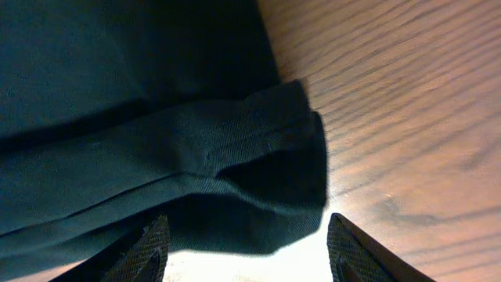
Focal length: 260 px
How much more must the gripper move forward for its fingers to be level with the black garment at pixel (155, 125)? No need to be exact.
0.03 meters.
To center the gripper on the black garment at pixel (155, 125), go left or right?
Left.
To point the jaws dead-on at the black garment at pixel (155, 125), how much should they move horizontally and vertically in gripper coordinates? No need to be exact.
Left: 0.04 meters, up: 0.03 meters.
